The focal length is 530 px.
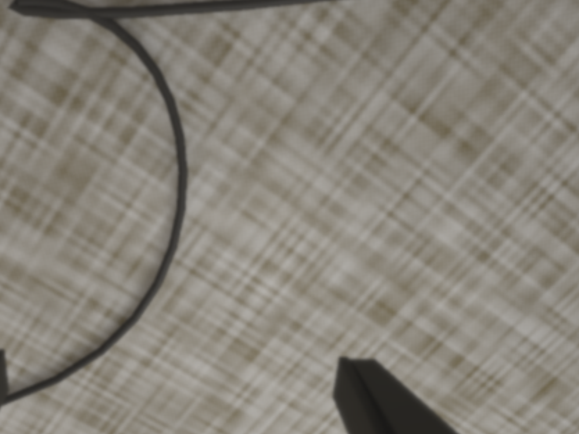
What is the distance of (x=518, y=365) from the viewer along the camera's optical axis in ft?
0.75

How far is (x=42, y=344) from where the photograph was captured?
0.602ft

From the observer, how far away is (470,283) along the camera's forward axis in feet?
0.69

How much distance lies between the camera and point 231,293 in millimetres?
193

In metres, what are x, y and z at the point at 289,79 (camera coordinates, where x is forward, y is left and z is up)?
(0.172, 0.001, 0.043)

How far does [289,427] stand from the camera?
0.22 meters

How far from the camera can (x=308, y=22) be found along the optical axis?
0.17 meters

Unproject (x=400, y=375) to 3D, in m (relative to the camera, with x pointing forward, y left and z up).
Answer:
(0.219, -0.042, -0.063)

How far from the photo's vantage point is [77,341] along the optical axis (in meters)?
0.19

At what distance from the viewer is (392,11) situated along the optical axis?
173mm

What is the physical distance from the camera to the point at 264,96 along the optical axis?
0.17 m
